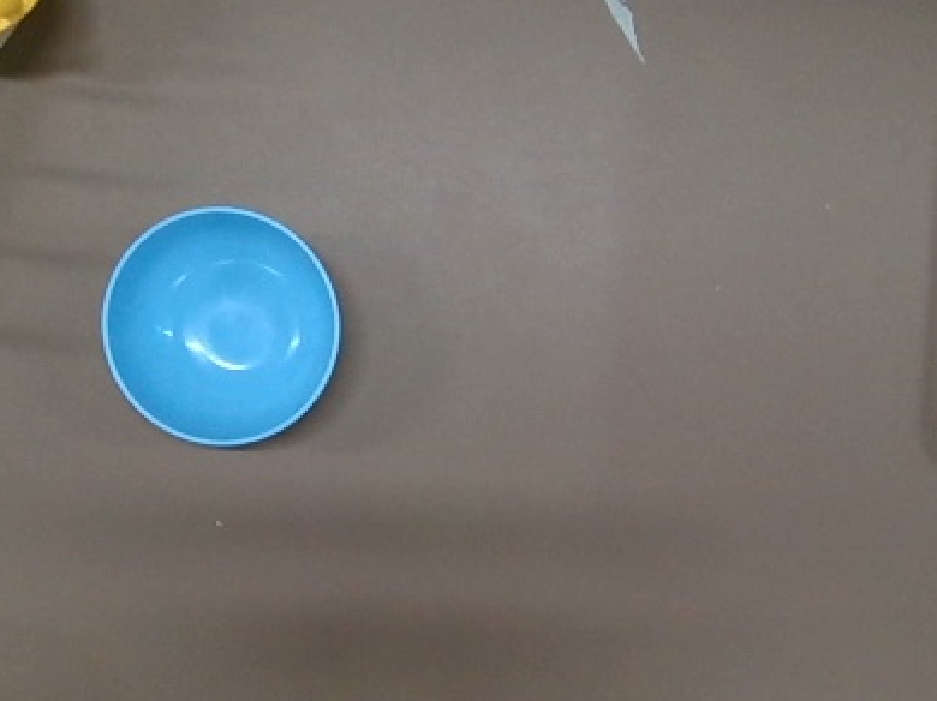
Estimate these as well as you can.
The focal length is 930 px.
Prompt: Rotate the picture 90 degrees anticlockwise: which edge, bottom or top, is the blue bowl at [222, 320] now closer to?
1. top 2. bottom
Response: 2.

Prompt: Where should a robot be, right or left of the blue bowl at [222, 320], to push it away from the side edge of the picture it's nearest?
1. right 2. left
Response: 2.

